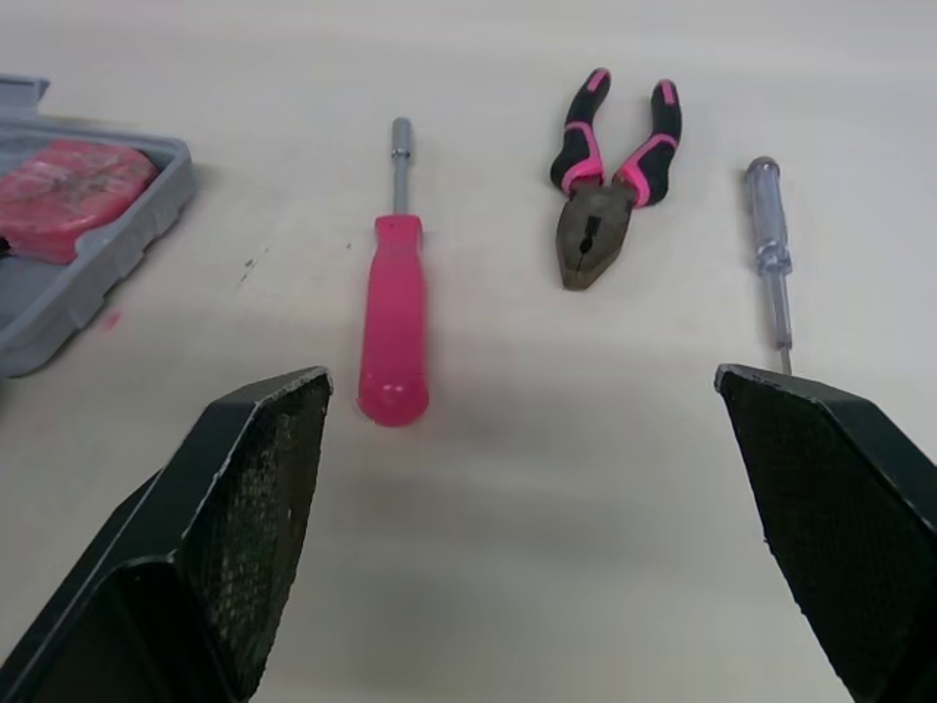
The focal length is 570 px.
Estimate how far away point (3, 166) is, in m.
0.238
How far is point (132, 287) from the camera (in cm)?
21.1
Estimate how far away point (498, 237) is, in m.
0.231
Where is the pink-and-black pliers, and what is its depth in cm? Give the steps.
Location: (596, 213)
Endpoints: (551, 169), (665, 195)
Size in the image = sqrt((665 - 551)**2 + (195 - 169)**2) = 117 px
True size ~ 4.9 cm
Depth = focal length * true size / size in the image = 570 * 4.9 / 117 = 23.9 cm
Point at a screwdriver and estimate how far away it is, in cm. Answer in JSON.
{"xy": [763, 179], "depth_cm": 24.5}
